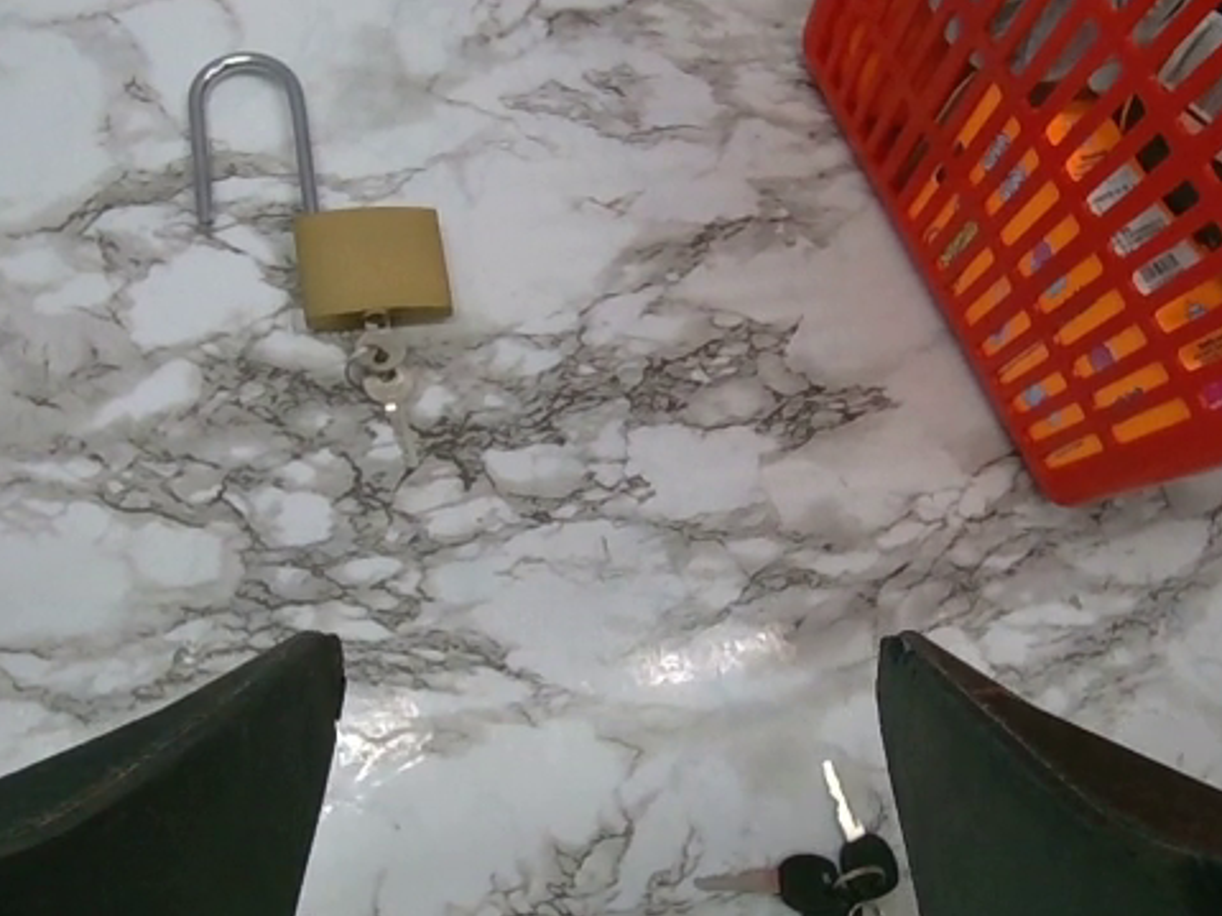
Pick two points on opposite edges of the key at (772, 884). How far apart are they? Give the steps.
Physical size ≈ 5.2 cm
Opposite edges: (697, 884), (835, 884)
Apparent size = 835 - 697 = 138 px
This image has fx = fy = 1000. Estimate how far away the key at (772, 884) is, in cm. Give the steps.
Distance = focal length * physical size / apparent size = 1000 * 5.2 / 138 = 37.7 cm
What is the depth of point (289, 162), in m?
0.411
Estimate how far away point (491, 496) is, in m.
0.394
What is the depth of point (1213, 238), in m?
0.351
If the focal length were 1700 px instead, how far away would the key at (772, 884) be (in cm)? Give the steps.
Distance = focal length * physical size / apparent size = 1700 * 5.2 / 138 = 64.1 cm
